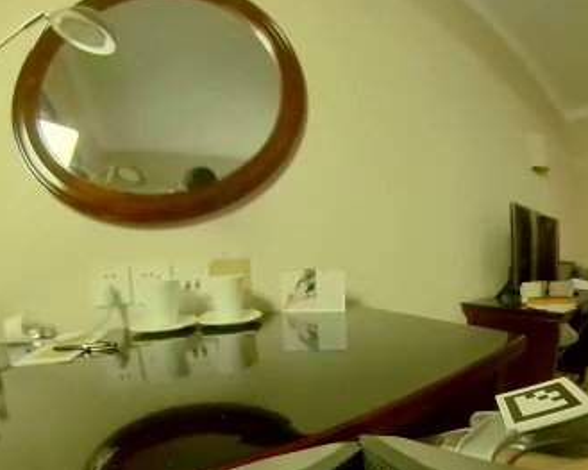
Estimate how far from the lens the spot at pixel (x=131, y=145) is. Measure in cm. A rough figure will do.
Around 67 centimetres.
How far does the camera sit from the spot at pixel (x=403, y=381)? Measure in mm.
The depth is 229 millimetres.
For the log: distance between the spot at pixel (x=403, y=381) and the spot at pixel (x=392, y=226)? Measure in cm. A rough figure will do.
The distance is about 78 centimetres.
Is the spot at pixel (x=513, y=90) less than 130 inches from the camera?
yep
